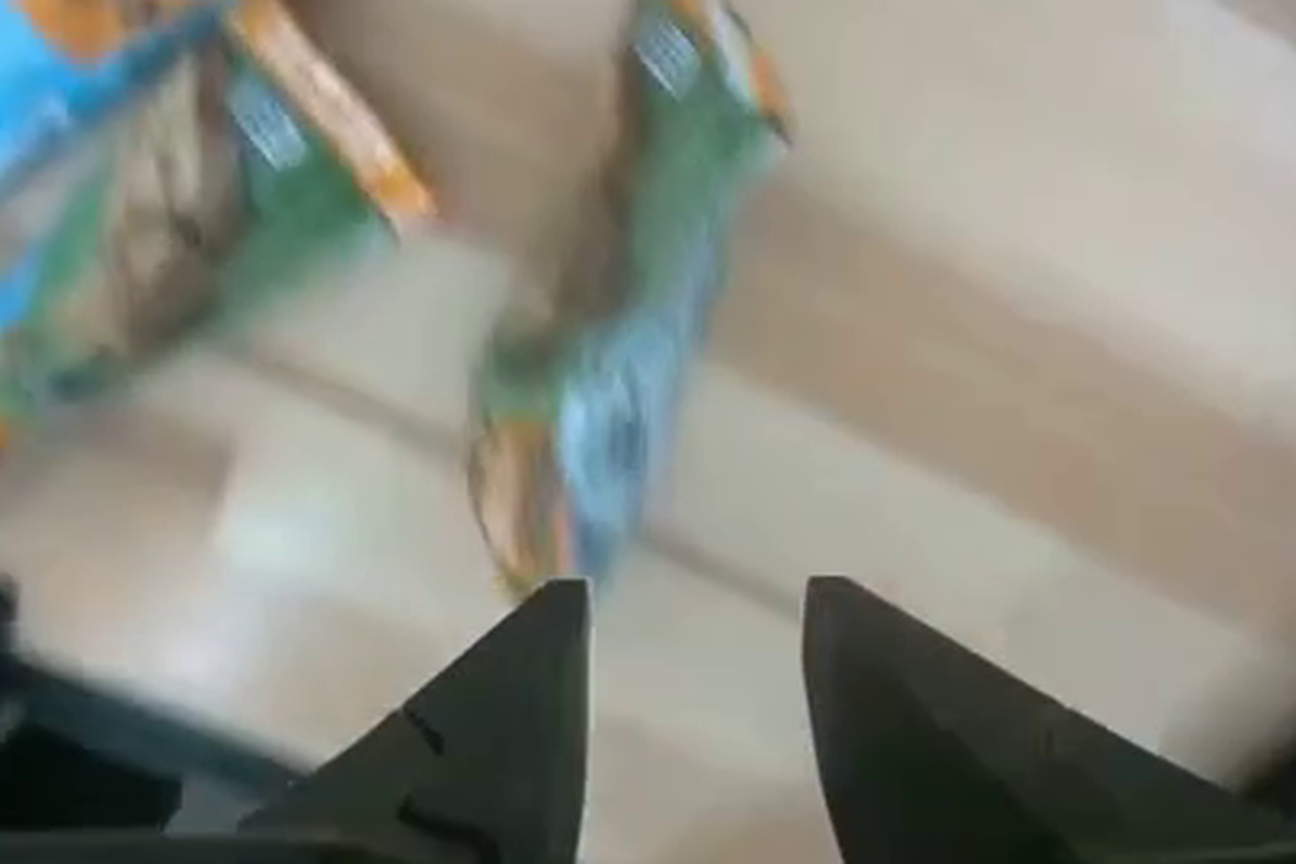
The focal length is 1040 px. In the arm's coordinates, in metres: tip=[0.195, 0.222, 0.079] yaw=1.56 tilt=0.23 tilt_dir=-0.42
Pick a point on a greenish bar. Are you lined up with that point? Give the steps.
Greenish bar: at (622, 264)
Spot straight below the gripper: (707, 294)
Offset right in the picture ≈ -0.014 m
Offset up in the picture ≈ 0.007 m
Picture right, in the arm's axes = (cos(yaw), sin(yaw)) = (cos(1.56), sin(1.56)) = (0.011, 1.000)
Picture up, in the arm's axes = (-sin(yaw), cos(yaw)) = (-1.000, 0.011)
Move = offset right · picture right + offset up · picture up = -0.014 · (0.011, 1.000) + 0.007 · (-1.000, 0.011) = (-0.007, -0.014) m
Target = tip + move = (0.195, 0.222) + (-0.007, -0.014) = (0.188, 0.208) m
Length of the move = √((-0.007)² + (-0.014)²) = 0.016 m
Lined up (within 0.02 m)? 0.016 < 0.02, so yes
